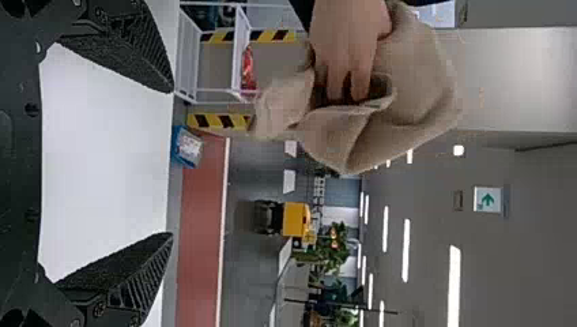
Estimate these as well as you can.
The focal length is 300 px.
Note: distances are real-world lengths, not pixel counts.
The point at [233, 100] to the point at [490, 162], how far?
2.673 m
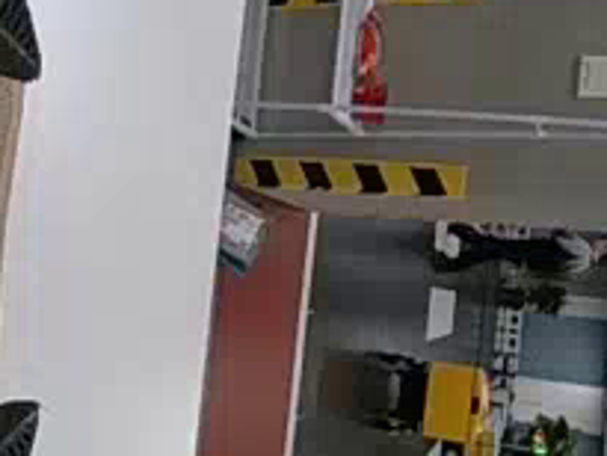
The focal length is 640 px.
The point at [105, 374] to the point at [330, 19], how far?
1.989 m
